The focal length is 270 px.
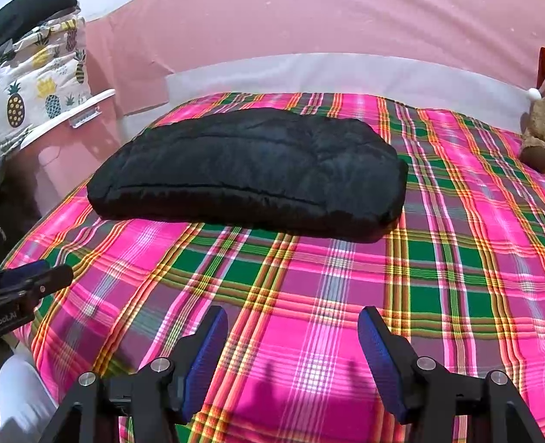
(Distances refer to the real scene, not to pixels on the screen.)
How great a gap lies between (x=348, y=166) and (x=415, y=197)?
0.165m

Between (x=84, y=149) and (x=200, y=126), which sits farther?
(x=84, y=149)

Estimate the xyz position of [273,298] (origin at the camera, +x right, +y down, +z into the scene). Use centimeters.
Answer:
(0.0, 7.8, 26.3)

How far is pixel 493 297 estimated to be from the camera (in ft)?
0.732

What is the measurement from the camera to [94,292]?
0.903ft

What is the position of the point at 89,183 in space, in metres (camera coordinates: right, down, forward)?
(-0.329, -0.075, 0.391)

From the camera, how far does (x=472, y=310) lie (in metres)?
0.218

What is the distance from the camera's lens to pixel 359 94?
801 mm

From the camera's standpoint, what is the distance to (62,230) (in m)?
0.395

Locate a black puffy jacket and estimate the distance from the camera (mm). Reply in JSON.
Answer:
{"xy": [249, 171], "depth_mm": 314}

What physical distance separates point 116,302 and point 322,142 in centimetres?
32.9

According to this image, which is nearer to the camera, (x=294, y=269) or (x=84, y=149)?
(x=294, y=269)

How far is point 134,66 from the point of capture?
0.979m

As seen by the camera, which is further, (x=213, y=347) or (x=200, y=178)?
(x=200, y=178)

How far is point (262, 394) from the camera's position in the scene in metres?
0.183

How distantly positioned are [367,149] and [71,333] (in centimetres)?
43.9

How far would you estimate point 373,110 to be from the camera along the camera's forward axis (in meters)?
0.706

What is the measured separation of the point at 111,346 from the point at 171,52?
1.114 metres
